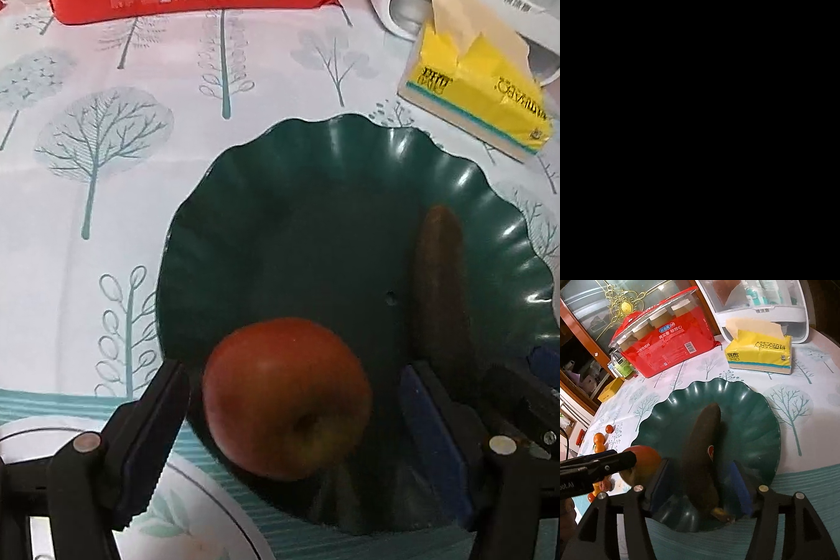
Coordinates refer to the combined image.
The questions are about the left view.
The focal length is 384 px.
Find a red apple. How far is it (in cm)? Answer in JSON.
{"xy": [286, 397], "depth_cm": 12.4}
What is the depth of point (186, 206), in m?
0.187
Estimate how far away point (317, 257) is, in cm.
21.4
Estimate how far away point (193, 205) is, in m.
0.190
